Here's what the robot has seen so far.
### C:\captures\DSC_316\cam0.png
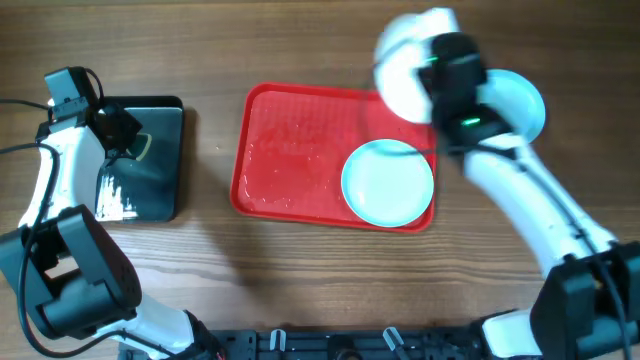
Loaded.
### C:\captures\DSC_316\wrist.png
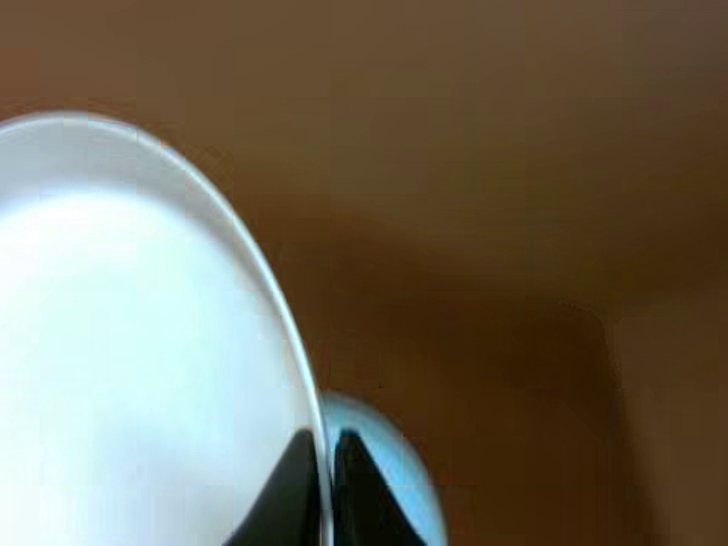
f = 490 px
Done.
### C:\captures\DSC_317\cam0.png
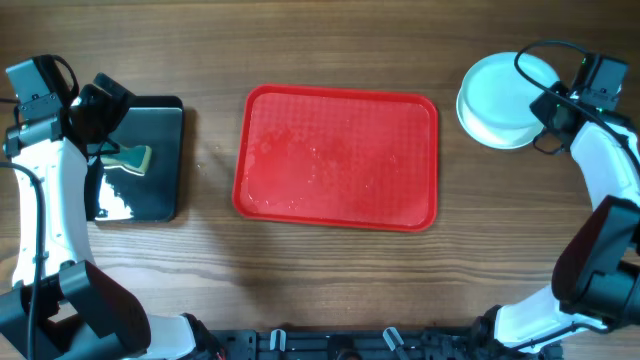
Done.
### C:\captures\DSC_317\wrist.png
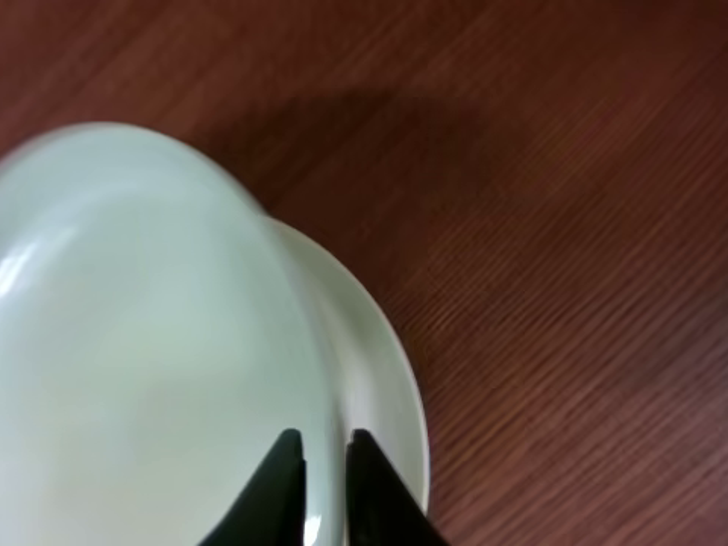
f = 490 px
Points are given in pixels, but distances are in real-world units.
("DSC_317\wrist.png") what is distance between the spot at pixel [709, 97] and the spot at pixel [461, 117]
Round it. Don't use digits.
Four inches.

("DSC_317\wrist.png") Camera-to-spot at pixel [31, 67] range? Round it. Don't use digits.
Ten inches.

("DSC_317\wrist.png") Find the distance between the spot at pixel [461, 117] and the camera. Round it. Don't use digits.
Eight inches.

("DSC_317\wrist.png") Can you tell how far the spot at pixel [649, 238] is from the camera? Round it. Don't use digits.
Eight inches.

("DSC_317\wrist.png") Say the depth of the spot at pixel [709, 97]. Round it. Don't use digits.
Eight inches.

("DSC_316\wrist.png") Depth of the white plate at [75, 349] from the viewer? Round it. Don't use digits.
Five inches.

